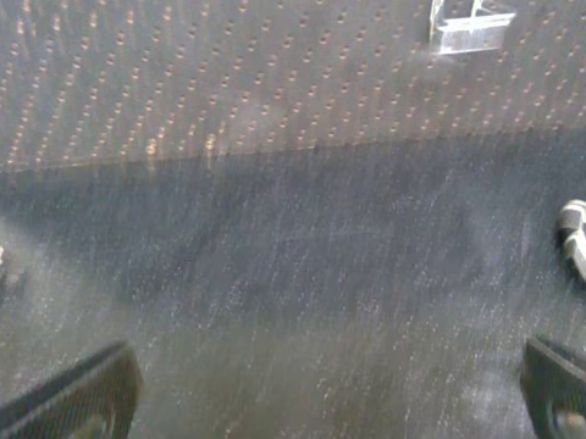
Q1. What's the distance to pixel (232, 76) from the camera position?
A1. around 0.298 m

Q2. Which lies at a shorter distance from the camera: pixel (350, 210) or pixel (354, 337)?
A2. pixel (354, 337)

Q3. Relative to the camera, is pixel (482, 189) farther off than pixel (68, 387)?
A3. yes

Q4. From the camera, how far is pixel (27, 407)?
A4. around 0.072 m

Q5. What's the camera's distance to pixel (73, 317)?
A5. around 0.275 m

